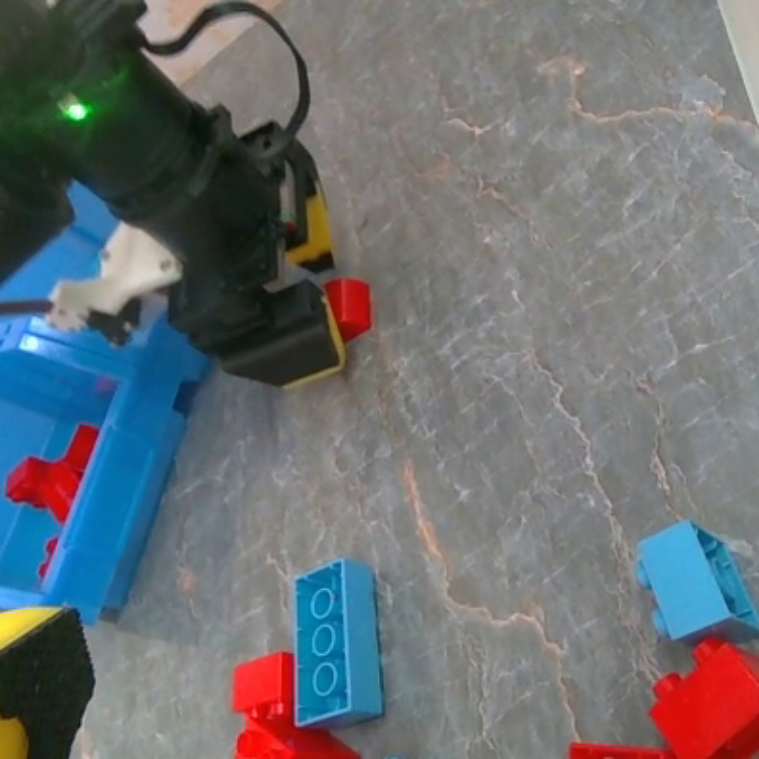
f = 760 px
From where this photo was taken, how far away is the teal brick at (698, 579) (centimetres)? about 22.3 cm
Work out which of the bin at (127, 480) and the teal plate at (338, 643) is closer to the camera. the teal plate
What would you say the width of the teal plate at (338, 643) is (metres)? about 0.039 m
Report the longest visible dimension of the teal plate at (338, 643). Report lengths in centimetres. about 6.7 cm
